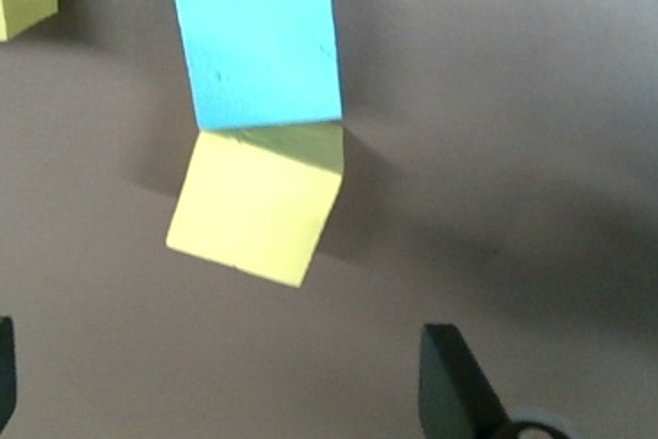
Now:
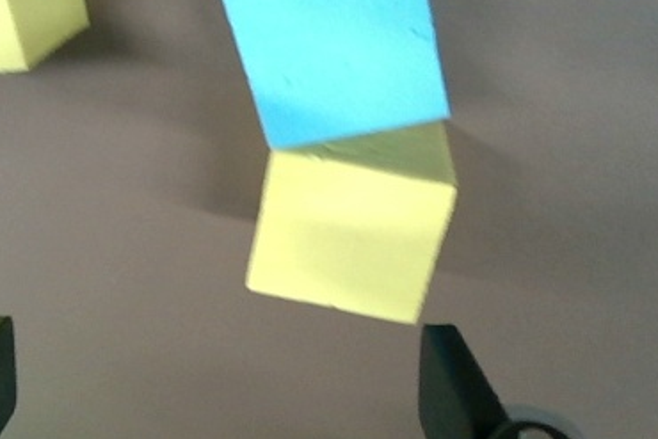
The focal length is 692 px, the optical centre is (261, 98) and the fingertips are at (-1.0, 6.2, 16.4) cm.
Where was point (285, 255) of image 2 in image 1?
[200, 219]
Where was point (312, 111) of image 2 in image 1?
[236, 102]
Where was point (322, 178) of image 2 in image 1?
[238, 158]
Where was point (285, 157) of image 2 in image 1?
[210, 137]
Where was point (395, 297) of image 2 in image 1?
[286, 263]
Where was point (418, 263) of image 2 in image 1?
[307, 237]
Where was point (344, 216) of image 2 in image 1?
[252, 190]
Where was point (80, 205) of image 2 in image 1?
[30, 162]
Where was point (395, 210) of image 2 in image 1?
[293, 191]
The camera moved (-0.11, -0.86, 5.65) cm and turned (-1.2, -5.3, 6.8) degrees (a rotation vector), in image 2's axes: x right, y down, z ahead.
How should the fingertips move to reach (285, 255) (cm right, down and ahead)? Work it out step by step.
In image 1: (200, 219)
Lens distortion: small
Without the rotation = (200, 219) rotated by (1.2, 5.3, -6.8) degrees = (278, 206)
Parallax in y = 206 - 255 = -49 px
Pixels from centre = 206 - 98 = 108 px
Depth = (focal length * move down - pixels from centre * move ahead) / parallax = (692 * (-0.86) - 108 * 5.65) / (-49) = (-595.12 - 610.2) / (-49) = -1205.32 / (-49) = 24.6 cm
Right of the camera = (x - centre x) * depth / focal length = (285 - 261) * 24.6 / 692 = 0.9 cm
Down from the camera = (y - centre y) * depth / focal length = (255 - 98) * 24.6 / 692 = 5.6 cm
From the fingertips = (right, down, depth) - fingertips = (0.9, 5.6, 24.6) - (-1.0, 6.2, 16.4) = (1.9, -0.6, 8.2) cm
Would the fingertips close on that exact spot? no
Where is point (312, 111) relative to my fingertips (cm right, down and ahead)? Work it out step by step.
In image 1: (236, 102)
Lens distortion: small
Without the rotation = (236, 102) rotated by (1.2, 5.3, -6.8) degrees = (300, 87)
Parallax in y = 87 - 111 = -24 px
Pixels from centre = 87 - 98 = -11 px
Depth = (focal length * move down - pixels from centre * move ahead) / parallax = (692 * (-0.86) - (-11) * 5.65) / (-24) = (-595.12 - (-62.15)) / (-24) = -532.97 / (-24) = 22.2 cm
Right of the camera = (x - centre x) * depth / focal length = (312 - 261) * 22.2 / 692 = 1.6 cm
Down from the camera = (y - centre y) * depth / focal length = (111 - 98) * 22.2 / 692 = 0.4 cm
From the fingertips = (right, down, depth) - fingertips = (1.6, 0.4, 22.2) - (-1.0, 6.2, 16.4) = (2.6, -5.8, 5.8) cm
Would the fingertips close on that exact spot? no
